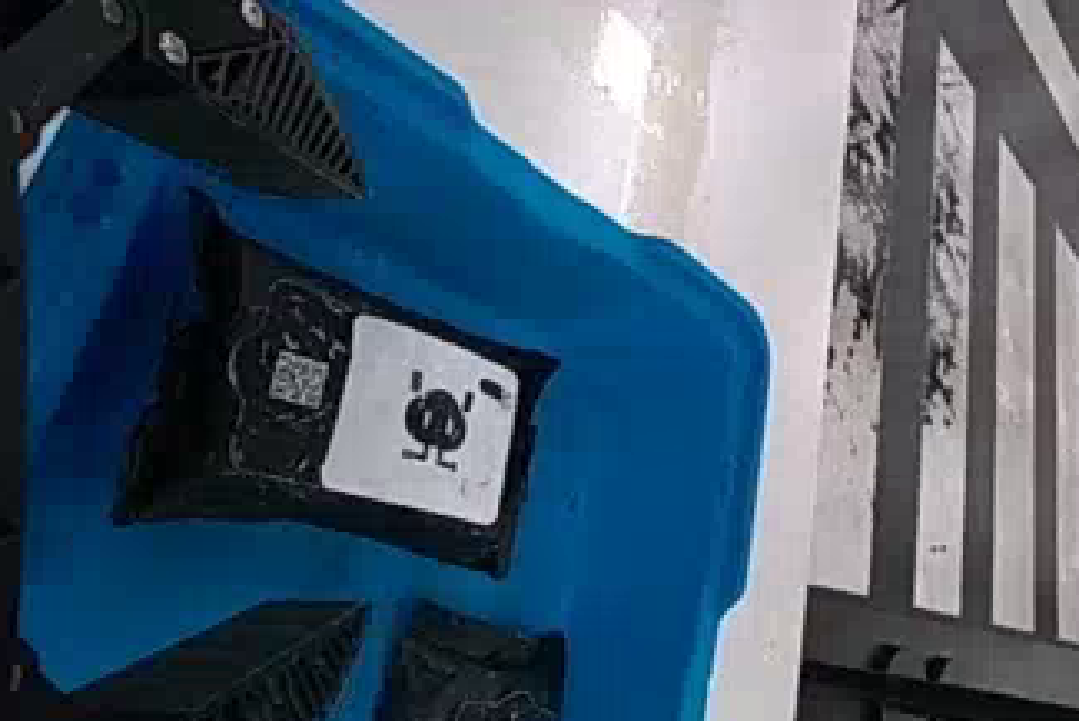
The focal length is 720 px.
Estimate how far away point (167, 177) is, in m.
0.20
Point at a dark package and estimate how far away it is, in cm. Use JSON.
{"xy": [340, 413], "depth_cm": 20.3}
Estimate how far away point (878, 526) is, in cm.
213.8
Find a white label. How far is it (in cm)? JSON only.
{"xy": [419, 443], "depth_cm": 22.1}
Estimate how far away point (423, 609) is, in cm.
24.3
